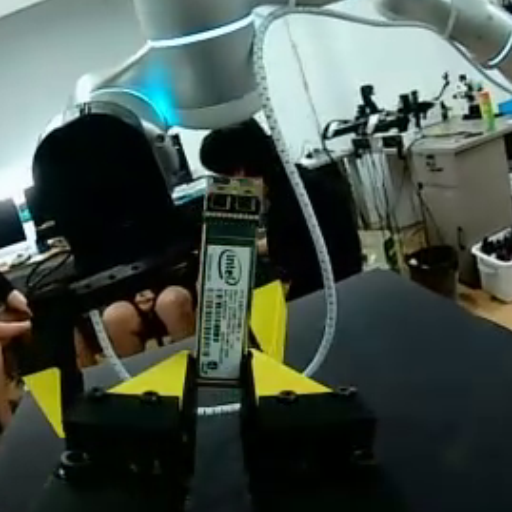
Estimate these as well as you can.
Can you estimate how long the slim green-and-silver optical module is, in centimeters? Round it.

The estimate for the length of the slim green-and-silver optical module is 6 centimetres.

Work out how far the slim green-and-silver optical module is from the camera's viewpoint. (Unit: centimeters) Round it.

From the look of it, the slim green-and-silver optical module is 10 centimetres from the camera.

